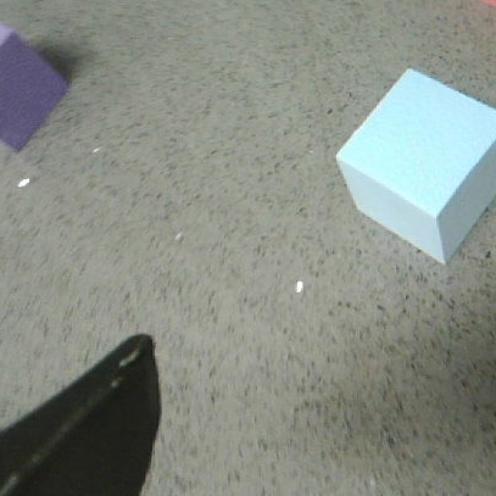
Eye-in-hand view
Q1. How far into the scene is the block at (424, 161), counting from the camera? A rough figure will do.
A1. 11 inches

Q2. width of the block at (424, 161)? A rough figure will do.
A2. 3 inches

